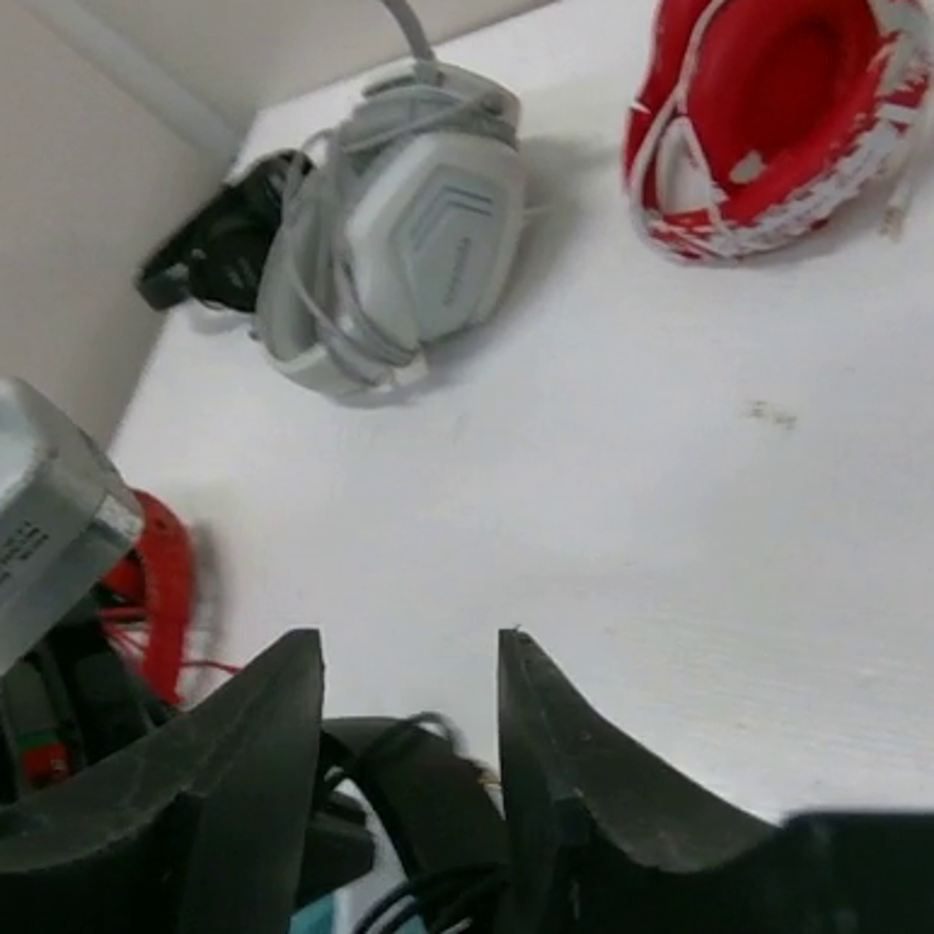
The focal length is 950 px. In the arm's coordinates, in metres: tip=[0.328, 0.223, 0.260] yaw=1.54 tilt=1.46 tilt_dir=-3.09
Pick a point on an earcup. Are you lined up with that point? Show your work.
Earcup: pixel (790, 44)
Where the gripper would land if lowered vertically: (890, 899)
Gap right in the image ≈ 0.062 m (measured parallel to the ground, though from here the point appears left of the landing spot)
Gap up in the image ≈ 0.321 m
Image right, in the arm's axes = (cos(yaw), sin(yaw)) = (cos(1.54), sin(1.54)) = (0.031, 1.000)
Image up, in the arm's axes = (-sin(yaw), cos(yaw)) = (-1.000, 0.031)
Move = gap right * image right + gap up * image up = 0.062 * (0.031, 1.000) + 0.321 * (-1.000, 0.031) = (-0.319, 0.072) m
New position = tip + move = (0.328, 0.223) + (-0.319, 0.072) = (0.009, 0.295) m
Length of the move = sqrt((-0.319)^2 + 0.072^2) = 0.327 m
Lined up (within 0.02 m)? 0.327 >= 0.02, so no
